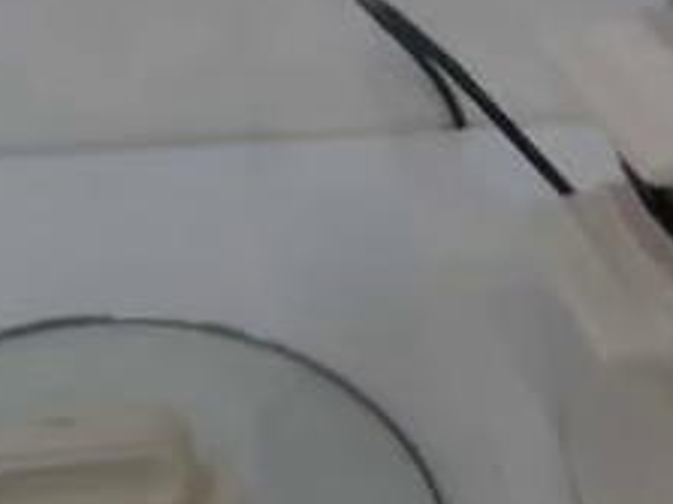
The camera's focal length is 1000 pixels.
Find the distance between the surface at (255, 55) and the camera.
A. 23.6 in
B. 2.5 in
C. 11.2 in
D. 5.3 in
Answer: A. 23.6 in
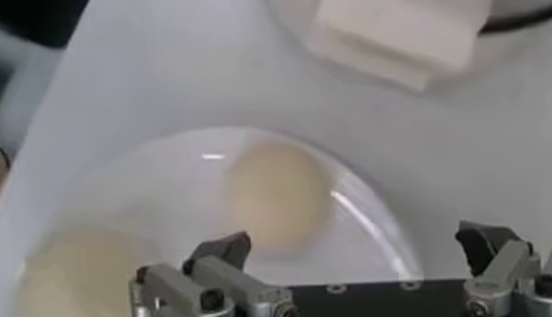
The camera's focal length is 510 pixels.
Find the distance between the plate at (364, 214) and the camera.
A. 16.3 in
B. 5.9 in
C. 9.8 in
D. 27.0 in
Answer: A. 16.3 in
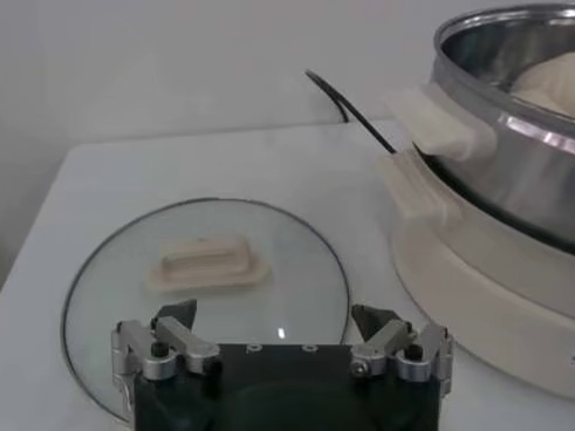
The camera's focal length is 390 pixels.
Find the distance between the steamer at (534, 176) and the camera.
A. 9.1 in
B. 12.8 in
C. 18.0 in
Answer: A. 9.1 in
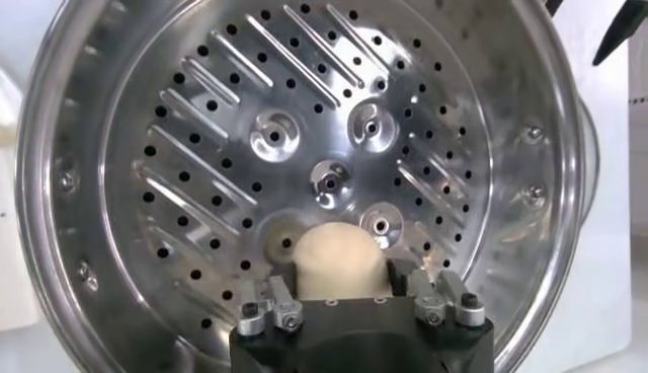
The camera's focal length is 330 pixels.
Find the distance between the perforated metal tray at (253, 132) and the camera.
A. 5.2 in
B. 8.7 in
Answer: B. 8.7 in
